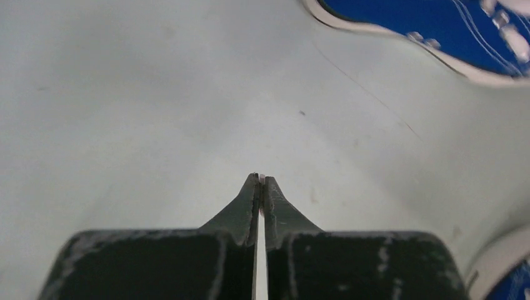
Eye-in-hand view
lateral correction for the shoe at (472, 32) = right
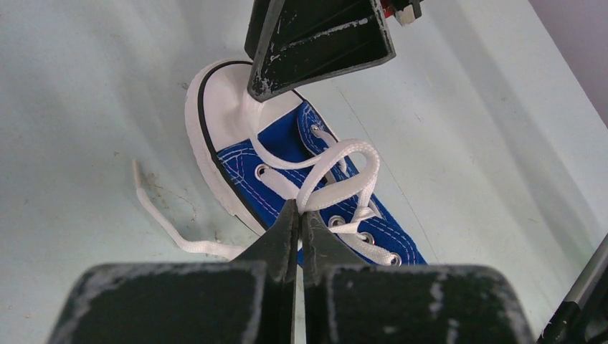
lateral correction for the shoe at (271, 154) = left
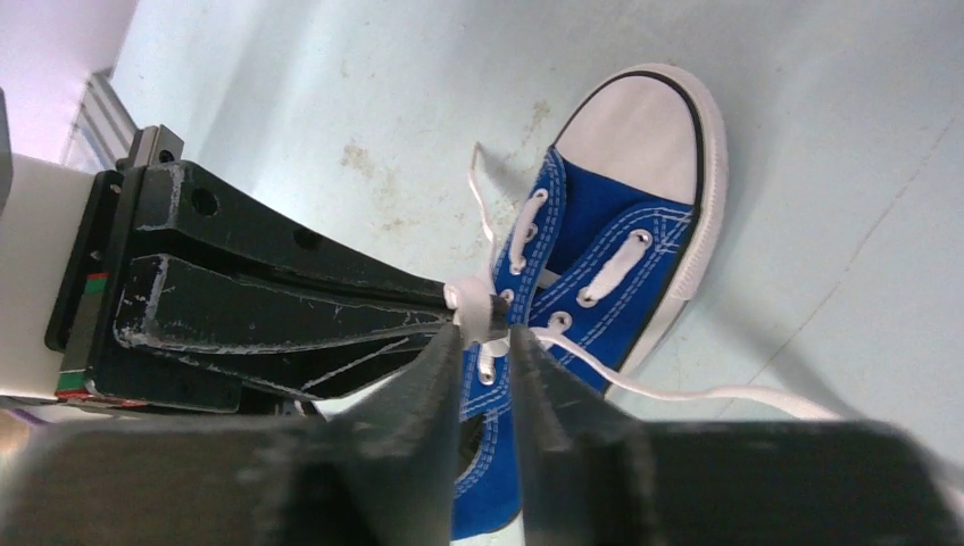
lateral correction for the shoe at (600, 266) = right
